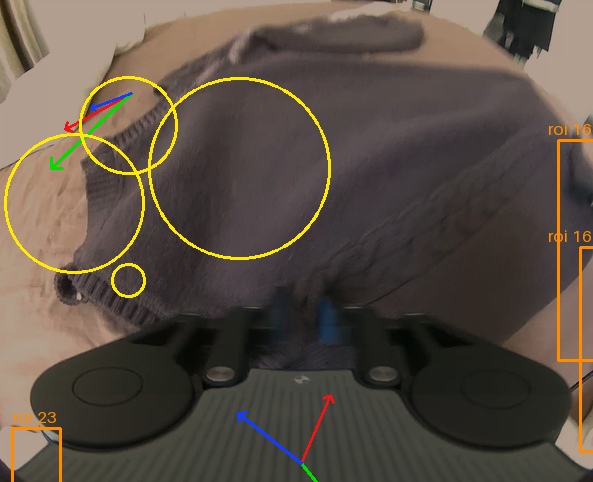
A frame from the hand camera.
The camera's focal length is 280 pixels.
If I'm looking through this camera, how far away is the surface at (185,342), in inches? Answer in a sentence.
The distance between the lens and the surface at (185,342) is 3.0 inches.
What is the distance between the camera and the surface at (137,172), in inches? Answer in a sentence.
As far as I can tell, the surface at (137,172) is 8.4 inches from the camera.
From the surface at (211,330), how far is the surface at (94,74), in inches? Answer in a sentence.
The actual distance between the surface at (211,330) and the surface at (94,74) is close to 17.9 inches.
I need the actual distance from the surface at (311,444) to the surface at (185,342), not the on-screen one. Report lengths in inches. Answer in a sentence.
The distance from the surface at (311,444) to the surface at (185,342) is 2.0 inches.
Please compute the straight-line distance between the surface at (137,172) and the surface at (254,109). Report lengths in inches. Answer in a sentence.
The distance of the surface at (137,172) from the surface at (254,109) is about 4.8 inches.
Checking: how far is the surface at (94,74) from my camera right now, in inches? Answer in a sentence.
The depth of the surface at (94,74) is 11.0 inches.
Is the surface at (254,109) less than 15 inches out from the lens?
Yes.
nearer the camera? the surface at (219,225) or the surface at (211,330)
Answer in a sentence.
The surface at (219,225) and the surface at (211,330) differ in depth, and the closer of them is the surface at (211,330).
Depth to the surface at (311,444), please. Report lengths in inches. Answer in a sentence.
The estimated depth of the surface at (311,444) from the camera is 1.7 inches.
